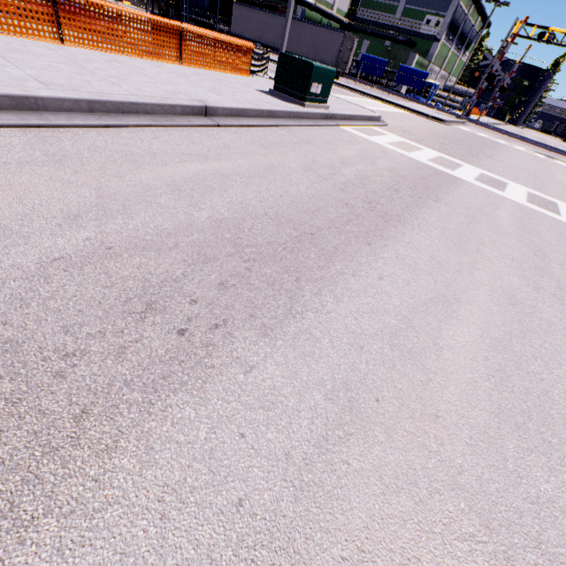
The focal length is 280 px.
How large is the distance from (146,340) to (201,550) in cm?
107

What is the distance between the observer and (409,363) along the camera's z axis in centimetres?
212

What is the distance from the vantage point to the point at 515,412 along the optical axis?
2.01 meters

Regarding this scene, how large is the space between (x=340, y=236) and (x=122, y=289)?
239 centimetres

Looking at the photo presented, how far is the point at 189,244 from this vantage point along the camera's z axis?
8.42 feet

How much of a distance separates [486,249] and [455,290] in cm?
171

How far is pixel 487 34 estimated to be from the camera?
7219 cm

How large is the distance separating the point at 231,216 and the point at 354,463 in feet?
8.34

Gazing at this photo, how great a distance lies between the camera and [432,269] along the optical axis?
131 inches

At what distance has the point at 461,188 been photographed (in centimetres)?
679

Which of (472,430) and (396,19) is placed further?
(396,19)

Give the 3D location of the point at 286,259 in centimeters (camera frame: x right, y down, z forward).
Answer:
(3, -23, 276)

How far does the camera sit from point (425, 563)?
125 cm

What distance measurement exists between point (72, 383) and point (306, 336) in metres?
1.40

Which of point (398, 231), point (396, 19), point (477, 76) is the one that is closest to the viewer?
point (398, 231)

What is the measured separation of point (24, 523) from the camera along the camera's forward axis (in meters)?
1.05

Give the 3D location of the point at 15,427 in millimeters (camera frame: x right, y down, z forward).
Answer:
(-1189, 643, 1258)

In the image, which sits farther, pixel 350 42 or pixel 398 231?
pixel 350 42

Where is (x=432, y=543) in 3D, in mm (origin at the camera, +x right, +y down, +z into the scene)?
(694, 1205, 1310)

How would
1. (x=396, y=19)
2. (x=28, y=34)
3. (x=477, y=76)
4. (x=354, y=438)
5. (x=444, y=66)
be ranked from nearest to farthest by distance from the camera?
(x=354, y=438)
(x=28, y=34)
(x=477, y=76)
(x=396, y=19)
(x=444, y=66)

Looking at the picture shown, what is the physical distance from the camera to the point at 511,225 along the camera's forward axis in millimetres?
5473

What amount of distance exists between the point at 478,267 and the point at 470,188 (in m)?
4.47
